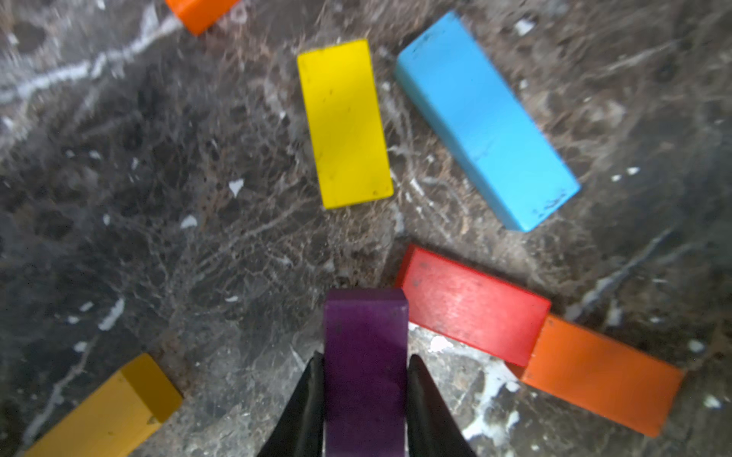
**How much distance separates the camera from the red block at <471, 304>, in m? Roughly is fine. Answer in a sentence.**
In this image, the depth of the red block at <471, 304> is roughly 0.11 meters.

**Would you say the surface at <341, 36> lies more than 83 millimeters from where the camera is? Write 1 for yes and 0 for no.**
1

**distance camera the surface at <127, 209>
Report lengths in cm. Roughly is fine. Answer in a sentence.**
The surface at <127, 209> lies at roughly 12 centimeters from the camera.

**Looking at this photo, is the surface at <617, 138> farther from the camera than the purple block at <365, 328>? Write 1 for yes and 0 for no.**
1

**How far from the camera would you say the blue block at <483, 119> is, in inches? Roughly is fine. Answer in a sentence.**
From where the picture was taken, the blue block at <483, 119> is about 4 inches away.

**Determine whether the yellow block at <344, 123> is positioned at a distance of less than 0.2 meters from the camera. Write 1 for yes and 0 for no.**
1

